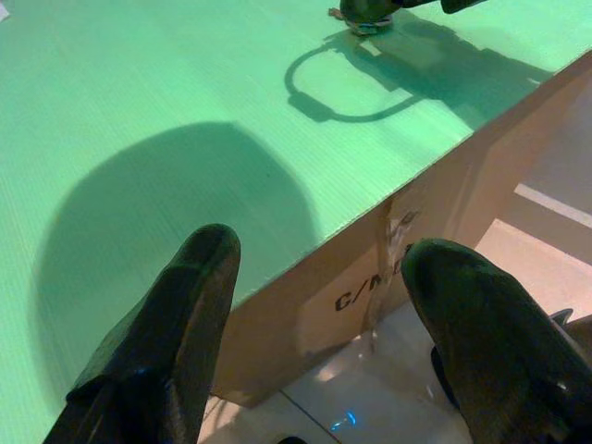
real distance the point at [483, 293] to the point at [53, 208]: 0.237 m
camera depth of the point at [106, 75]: 0.280 m
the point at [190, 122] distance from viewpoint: 0.248 m
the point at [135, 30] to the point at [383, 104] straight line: 0.213 m
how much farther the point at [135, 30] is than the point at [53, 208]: 0.081 m
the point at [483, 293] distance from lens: 0.070 m
